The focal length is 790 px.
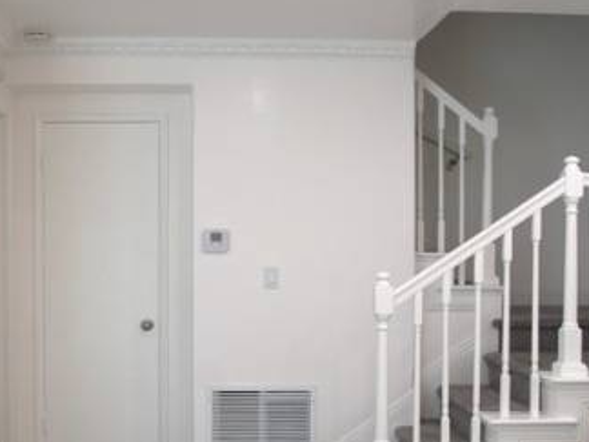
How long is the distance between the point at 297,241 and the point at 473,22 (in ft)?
7.25

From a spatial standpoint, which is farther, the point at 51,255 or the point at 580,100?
the point at 580,100

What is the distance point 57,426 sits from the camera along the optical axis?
164 inches

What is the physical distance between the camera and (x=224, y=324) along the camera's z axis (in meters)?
4.06

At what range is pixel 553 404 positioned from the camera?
11.6 ft

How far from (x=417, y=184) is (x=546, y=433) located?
5.20 feet

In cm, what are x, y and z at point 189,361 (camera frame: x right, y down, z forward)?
(-57, 76, 419)

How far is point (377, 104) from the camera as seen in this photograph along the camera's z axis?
165 inches

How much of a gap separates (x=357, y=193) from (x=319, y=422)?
1206 millimetres

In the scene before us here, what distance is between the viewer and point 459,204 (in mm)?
4876

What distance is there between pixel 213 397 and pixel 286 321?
0.55 m

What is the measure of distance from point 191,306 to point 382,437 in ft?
4.12

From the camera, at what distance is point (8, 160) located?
4.08 metres

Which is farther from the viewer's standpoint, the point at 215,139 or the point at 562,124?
the point at 562,124

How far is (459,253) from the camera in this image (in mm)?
3553

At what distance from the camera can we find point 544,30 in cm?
545

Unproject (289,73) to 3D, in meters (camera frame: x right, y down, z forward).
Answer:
(-0.03, -0.75, 4.13)

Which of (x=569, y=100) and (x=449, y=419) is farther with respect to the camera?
(x=569, y=100)

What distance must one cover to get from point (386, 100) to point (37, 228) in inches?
77.5

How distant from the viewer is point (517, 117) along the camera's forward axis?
538 cm

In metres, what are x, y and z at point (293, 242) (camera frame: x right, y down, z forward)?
(-0.01, 0.12, 4.11)
